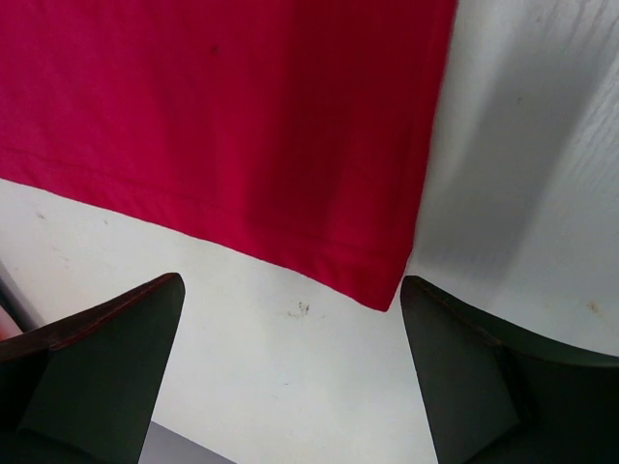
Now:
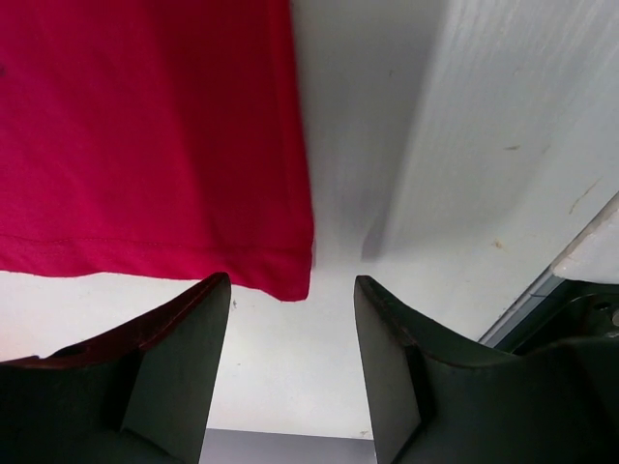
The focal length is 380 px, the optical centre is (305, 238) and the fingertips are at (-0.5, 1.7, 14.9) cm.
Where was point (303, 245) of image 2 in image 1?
[399, 253]
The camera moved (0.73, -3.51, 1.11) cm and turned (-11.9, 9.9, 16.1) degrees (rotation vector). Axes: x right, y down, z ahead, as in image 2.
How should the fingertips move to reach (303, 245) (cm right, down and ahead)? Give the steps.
Match in image 1: (399, 253)
Lens distortion: small
Corrected for the turn = (399, 253) rotated by (11.9, -9.9, -16.1) degrees = (323, 157)
Disparity in y = 157 - 245 = -88 px
Pixels from centre = 157 - 238 = -81 px
Depth = (focal length * move down - pixels from centre * move ahead) / disparity = (380 * (-3.51) - (-81) * 1.11) / (-88) = (-1333.8 - (-89.91)) / (-88) = -1243.89 / (-88) = 14.1 cm
Right of the camera = (x - centre x) * depth / focal length = (303 - 305) * 14.1 / 380 = -0.1 cm
Down from the camera = (y - centre y) * depth / focal length = (245 - 238) * 14.1 / 380 = 0.3 cm
Offset = (right, down, depth) - fingertips = (-0.1, 0.3, 14.1) - (-0.5, 1.7, 14.9) = (0.4, -1.4, -0.8) cm
Between the fingers? maybe
